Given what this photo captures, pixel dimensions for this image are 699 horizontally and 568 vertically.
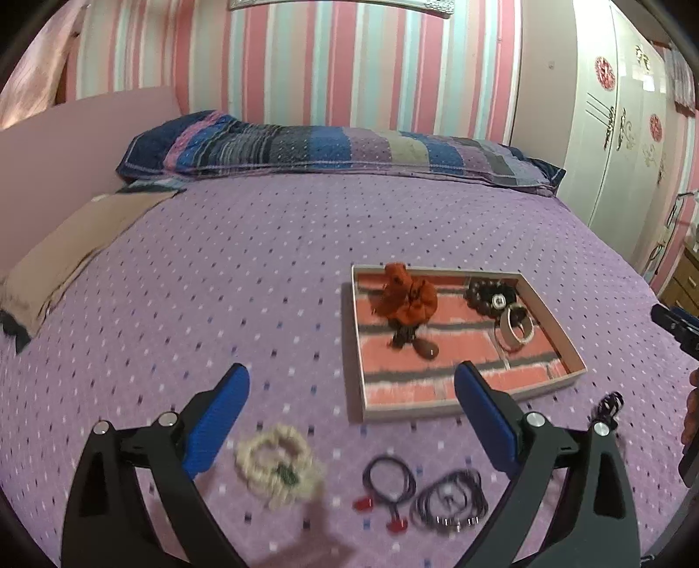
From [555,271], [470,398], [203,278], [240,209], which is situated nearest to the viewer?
[470,398]

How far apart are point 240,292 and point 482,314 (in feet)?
1.28

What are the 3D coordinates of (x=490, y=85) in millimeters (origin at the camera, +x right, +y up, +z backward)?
(925, 1322, -1220)

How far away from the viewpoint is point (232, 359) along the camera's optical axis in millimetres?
305

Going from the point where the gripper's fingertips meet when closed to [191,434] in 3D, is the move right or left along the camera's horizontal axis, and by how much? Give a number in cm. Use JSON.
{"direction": "left", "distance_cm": 4.8}

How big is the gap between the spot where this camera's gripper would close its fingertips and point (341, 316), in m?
0.25

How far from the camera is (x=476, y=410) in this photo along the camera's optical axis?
0.282 feet

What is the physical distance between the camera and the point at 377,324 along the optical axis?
0.37 meters

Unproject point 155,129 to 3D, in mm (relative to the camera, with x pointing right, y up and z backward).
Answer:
(-1018, 824, -948)

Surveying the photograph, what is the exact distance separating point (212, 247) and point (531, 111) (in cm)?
187.5

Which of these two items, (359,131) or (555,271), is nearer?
(555,271)

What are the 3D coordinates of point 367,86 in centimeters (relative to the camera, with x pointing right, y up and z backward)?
(10.3, 119.6, -128.2)

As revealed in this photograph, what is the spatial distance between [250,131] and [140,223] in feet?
2.72

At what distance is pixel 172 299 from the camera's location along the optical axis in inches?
14.95

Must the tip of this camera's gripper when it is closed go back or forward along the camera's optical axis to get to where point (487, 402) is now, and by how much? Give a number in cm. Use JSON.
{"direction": "back", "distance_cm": 5.1}

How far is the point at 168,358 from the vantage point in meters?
0.29

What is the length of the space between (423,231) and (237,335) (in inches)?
18.29

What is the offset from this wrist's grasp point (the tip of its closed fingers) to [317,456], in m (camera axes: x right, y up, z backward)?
(-0.032, -0.130, -0.091)

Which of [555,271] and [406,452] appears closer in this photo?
[406,452]

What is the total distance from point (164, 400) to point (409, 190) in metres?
0.89

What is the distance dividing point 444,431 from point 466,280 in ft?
0.92

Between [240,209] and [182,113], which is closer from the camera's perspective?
[240,209]

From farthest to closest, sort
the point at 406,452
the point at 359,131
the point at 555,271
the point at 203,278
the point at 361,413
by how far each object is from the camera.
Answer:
the point at 359,131, the point at 555,271, the point at 203,278, the point at 361,413, the point at 406,452

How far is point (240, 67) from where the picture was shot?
1134mm

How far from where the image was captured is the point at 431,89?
1282 mm

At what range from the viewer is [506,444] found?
6.1 centimetres

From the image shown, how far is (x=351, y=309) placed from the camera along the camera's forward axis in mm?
395
